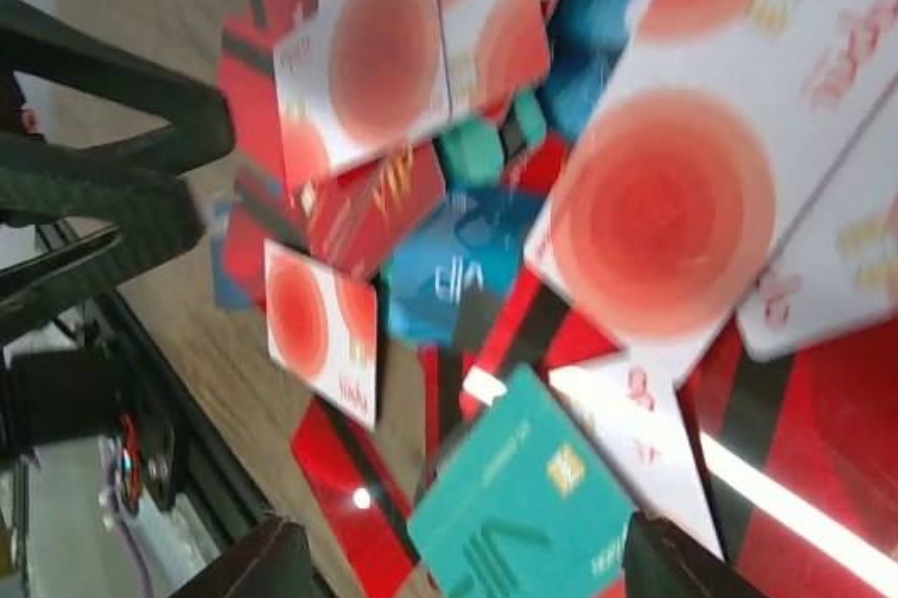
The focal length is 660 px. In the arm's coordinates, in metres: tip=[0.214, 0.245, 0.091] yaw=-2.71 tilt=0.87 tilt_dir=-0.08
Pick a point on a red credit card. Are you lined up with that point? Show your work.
Red credit card: pixel (363, 213)
Spot straight below the gripper: (699, 465)
Offset right in the picture ≈ -0.122 m
Offset up in the picture ≈ 0.064 m
Picture right, in the arm's axes = (cos(yaw), sin(yaw)) = (cos(-2.71), sin(-2.71)) = (-0.908, -0.418)
Picture up, in the arm's axes = (-sin(yaw), cos(yaw)) = (0.418, -0.908)
Move = offset right × picture right + offset up × picture up = -0.122 × (-0.908, -0.418) + 0.064 × (0.418, -0.908) = (0.138, -0.007) m
Target = tip + move = (0.214, 0.245) + (0.138, -0.007) = (0.352, 0.238) m
Distance to move = √(0.138² + (-0.007)²) = 0.138 m
Lined up (within 0.02 m)? 0.138 ≥ 0.02, so no
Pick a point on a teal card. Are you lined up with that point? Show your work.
Teal card: pixel (517, 531)
Spot straight below the gripper: (699, 465)
Offset right in the picture ≈ -0.053 m
Offset up in the picture ≈ -0.029 m
Picture right, in the arm's axes = (cos(yaw), sin(yaw)) = (cos(-2.71), sin(-2.71)) = (-0.908, -0.418)
Picture up, in the arm's axes = (-sin(yaw), cos(yaw)) = (0.418, -0.908)
Move = offset right × picture right + offset up × picture up = -0.053 × (-0.908, -0.418) + (-0.029) × (0.418, -0.908) = (0.036, 0.048) m
Target = tip + move = (0.214, 0.245) + (0.036, 0.048) = (0.250, 0.293) m
Distance to move = √(0.036² + 0.048²) = 0.060 m
Lined up (within 0.02 m)? 0.060 ≥ 0.02, so no
